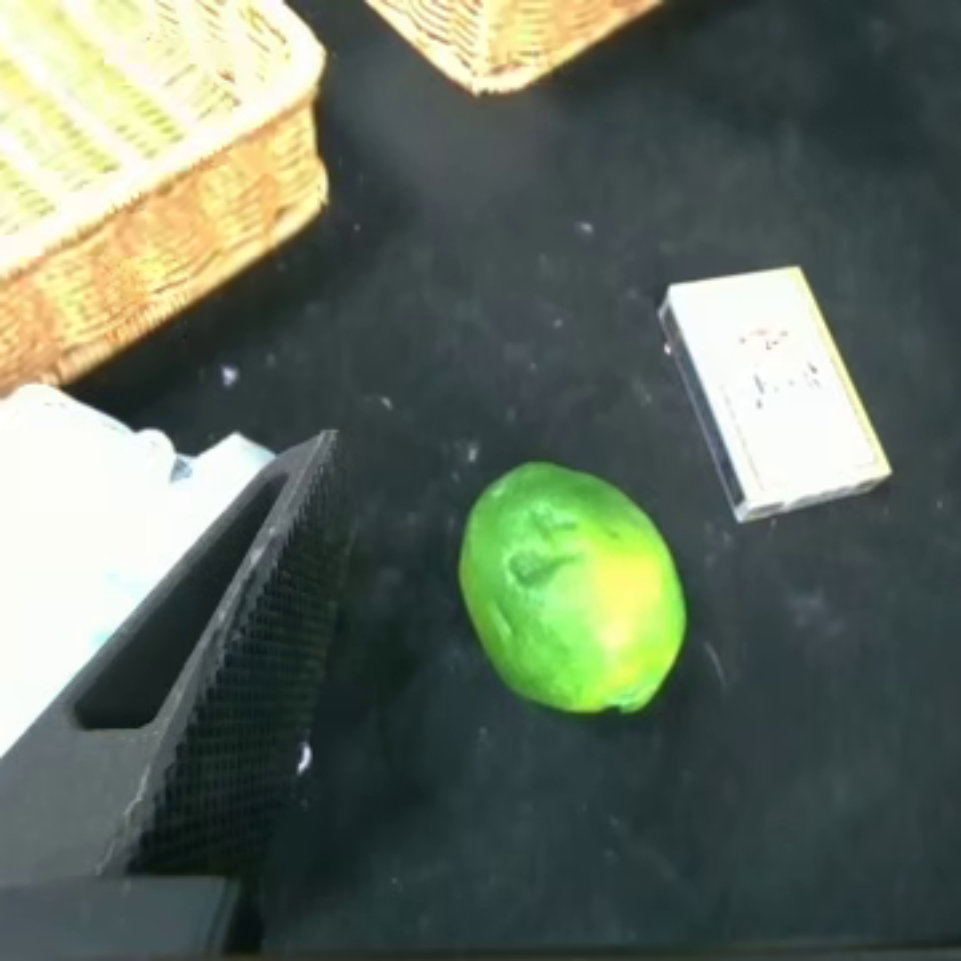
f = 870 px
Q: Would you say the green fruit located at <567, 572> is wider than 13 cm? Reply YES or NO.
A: NO.
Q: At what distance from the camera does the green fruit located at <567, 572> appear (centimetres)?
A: 24.6
